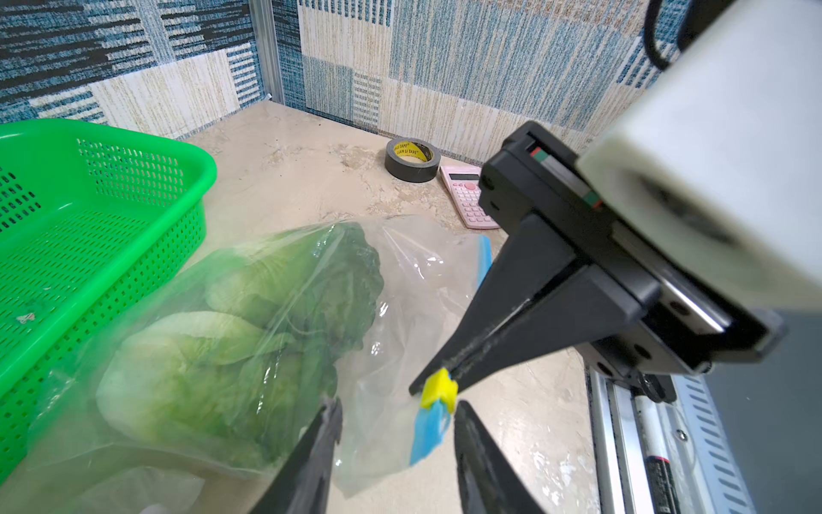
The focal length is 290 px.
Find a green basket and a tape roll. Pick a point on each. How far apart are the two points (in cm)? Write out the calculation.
Green basket: at (104, 189), depth ~ 37.8 cm
Tape roll: at (403, 147), depth ~ 57.5 cm
Offset in the image plane ~ 41.6 cm
Depth offset = 57.5 - 37.8 = 19.7 cm
Distance = sqrt(offset in the image plane**2 + depth offset**2) = sqrt(41.6**2 + 19.7**2) = 46.0 cm
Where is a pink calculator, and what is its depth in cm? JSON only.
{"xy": [460, 175], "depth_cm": 55.0}
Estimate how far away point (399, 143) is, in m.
0.565
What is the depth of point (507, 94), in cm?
54.6
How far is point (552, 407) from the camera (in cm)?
29.4
